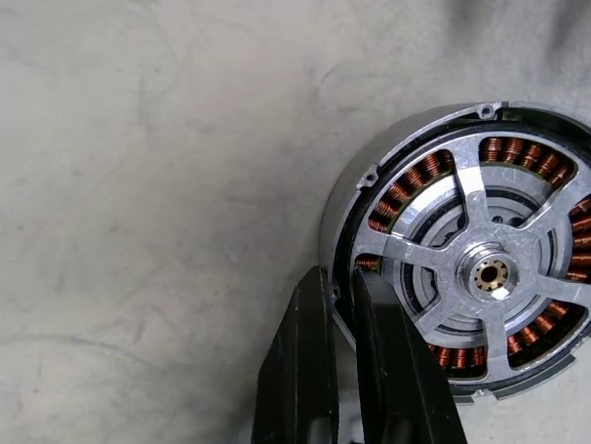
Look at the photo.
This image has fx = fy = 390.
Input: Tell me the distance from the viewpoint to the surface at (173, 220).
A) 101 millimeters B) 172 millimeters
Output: A)
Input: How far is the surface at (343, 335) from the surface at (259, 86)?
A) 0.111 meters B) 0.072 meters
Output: B)
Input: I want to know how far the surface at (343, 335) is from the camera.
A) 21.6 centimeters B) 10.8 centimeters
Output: B)
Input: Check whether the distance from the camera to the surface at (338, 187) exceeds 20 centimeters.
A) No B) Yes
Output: A)
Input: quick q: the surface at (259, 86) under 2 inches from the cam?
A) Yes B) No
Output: B)
